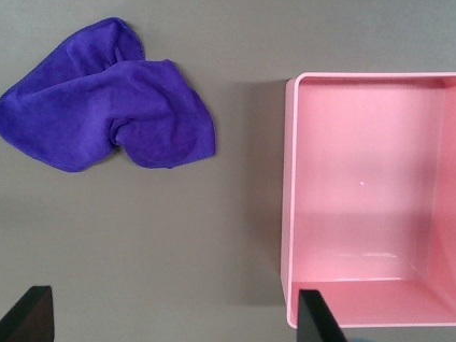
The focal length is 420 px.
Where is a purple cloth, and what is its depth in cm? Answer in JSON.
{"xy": [95, 98], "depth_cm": 56.2}
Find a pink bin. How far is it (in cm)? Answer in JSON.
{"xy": [389, 165], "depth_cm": 58.9}
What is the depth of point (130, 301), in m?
0.63
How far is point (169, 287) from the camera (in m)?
0.62
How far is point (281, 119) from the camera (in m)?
0.58
